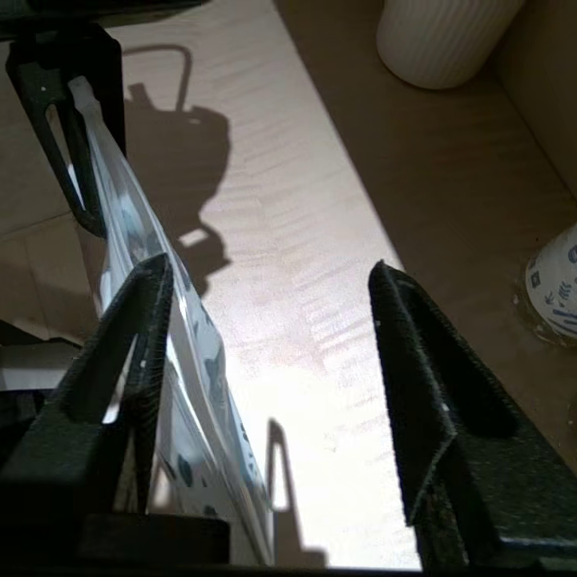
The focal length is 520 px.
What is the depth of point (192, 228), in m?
0.363
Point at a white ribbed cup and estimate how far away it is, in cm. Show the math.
Pixel: (443, 36)
Endpoints: (377, 45), (496, 45)
Span in the image = 496 − 377 = 119 px
True span ≈ 8.7 cm
Distance = focal length × true span / span in the image = 520 × 8.7 / 119 = 38.0 cm
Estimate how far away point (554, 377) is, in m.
0.336
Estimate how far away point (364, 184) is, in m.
0.381
